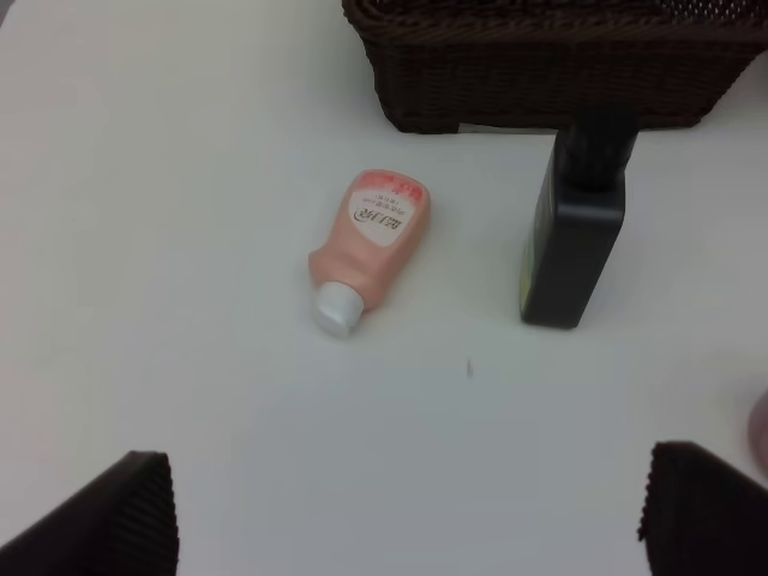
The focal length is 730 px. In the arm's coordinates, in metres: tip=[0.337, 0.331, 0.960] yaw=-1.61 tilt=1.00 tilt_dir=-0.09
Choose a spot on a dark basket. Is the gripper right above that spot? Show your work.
Dark basket: at (486, 63)
Going straight down, the gripper lands: below the picture
Gap right in the picture ≈ 0.075 m
Gap up in the picture ≈ 0.340 m
Picture right, in the arm's axes = (cos(yaw), sin(yaw)) = (cos(-1.61), sin(-1.61)) = (-0.039, -0.999)
Picture up, in the arm's axes = (-sin(yaw), cos(yaw)) = (0.999, -0.039)
Move = gap right × picture right + gap up × picture up = 0.075 × (-0.039, -0.999) + 0.340 × (0.999, -0.039) = (0.337, -0.088) m
New position = tip + move = (0.337, 0.331) + (0.337, -0.088) = (0.674, 0.243) m
Length of the move = √(0.337² + (-0.088)²) = 0.348 m
Lined up (within 0.02 m)? 0.348 ≥ 0.02, so no
